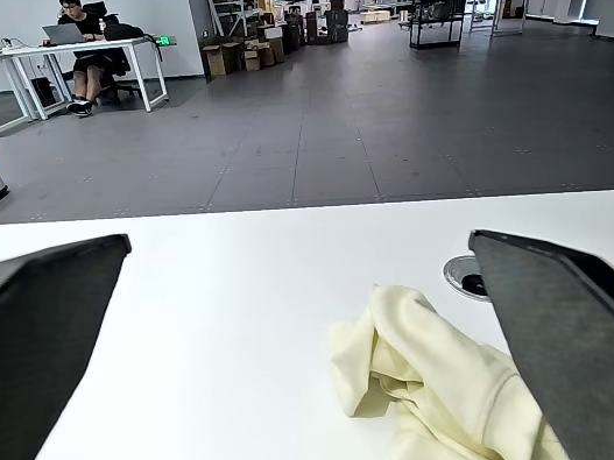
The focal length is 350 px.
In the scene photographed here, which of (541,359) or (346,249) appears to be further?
(346,249)

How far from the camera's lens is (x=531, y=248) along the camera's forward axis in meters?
0.068

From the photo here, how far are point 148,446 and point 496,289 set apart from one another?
0.827ft

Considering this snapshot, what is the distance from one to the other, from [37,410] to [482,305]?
0.314m

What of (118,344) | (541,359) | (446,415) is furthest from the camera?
(118,344)

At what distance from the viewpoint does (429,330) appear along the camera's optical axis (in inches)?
11.02

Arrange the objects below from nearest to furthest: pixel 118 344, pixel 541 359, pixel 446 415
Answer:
pixel 541 359 → pixel 446 415 → pixel 118 344

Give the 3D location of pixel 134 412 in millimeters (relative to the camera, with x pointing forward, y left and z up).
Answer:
(259, 124, -132)

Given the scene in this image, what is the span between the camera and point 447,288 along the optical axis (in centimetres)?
32.9

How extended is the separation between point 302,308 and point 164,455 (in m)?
0.150

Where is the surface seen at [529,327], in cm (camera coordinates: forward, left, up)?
(6.9, -4.5, -2.0)

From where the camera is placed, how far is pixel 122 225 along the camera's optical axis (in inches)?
20.41

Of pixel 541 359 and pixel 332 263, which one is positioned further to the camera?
pixel 332 263

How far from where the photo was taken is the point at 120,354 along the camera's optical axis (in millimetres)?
310

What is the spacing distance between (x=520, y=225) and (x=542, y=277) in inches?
15.59

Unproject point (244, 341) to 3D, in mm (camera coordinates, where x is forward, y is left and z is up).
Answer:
(303, 54, -96)

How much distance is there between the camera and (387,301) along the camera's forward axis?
0.317m

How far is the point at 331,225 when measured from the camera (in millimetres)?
455

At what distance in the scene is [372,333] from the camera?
28.9cm

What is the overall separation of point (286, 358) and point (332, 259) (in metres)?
0.138

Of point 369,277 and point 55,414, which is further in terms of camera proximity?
point 369,277

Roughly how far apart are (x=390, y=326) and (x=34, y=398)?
0.845 feet

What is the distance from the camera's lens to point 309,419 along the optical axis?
0.235 meters
